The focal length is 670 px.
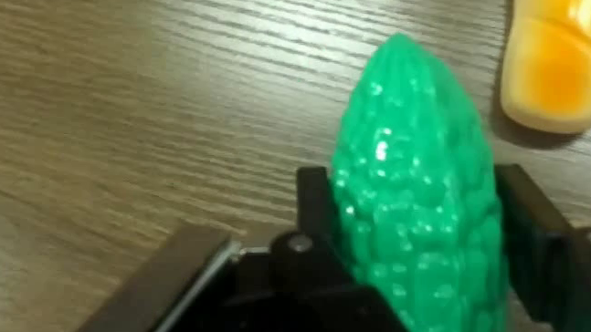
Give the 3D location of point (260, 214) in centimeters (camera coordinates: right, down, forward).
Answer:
(-1.1, 1.6, 21.9)

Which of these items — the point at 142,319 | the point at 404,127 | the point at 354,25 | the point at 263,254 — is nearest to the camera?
the point at 142,319

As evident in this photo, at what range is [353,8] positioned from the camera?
223mm

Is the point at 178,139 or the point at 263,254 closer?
the point at 263,254

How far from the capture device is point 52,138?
0.784ft

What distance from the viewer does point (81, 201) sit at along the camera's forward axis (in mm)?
233

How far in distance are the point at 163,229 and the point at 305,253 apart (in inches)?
4.41

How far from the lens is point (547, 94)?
0.19m

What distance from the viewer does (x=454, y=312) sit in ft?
0.46

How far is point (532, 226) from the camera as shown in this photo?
0.460 ft

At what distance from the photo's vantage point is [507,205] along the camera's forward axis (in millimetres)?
156

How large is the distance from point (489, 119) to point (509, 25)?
0.03 meters

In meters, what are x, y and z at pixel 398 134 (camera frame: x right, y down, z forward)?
(0.024, -0.007, 0.154)

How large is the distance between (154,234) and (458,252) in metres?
0.12

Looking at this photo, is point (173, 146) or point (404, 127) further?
point (173, 146)

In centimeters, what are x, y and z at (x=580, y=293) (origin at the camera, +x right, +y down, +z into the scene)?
(4.7, 2.1, 11.0)

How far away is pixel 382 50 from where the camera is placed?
170 mm

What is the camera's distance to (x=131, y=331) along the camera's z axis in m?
0.10

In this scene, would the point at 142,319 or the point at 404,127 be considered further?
the point at 404,127

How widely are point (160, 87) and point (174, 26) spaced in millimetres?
22

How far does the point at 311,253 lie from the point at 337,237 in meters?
0.03

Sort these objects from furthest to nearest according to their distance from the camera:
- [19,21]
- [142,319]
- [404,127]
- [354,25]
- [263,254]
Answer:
[19,21], [354,25], [404,127], [263,254], [142,319]

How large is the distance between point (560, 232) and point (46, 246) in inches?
6.76
